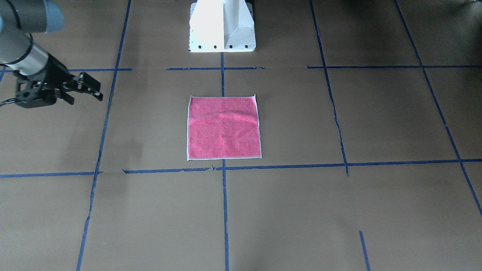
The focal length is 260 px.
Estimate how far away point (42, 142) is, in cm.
84.6
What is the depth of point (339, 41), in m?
1.08
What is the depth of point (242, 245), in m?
0.75
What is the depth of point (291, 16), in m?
1.13
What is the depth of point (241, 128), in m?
0.89
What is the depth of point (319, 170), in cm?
84.8
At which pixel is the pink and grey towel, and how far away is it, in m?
(218, 127), 0.887 m
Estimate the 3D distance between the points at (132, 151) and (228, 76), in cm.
43.2
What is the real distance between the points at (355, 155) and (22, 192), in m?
1.05
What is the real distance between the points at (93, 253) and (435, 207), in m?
1.03
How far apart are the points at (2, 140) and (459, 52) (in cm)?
173.7
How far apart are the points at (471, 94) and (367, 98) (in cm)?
42.0
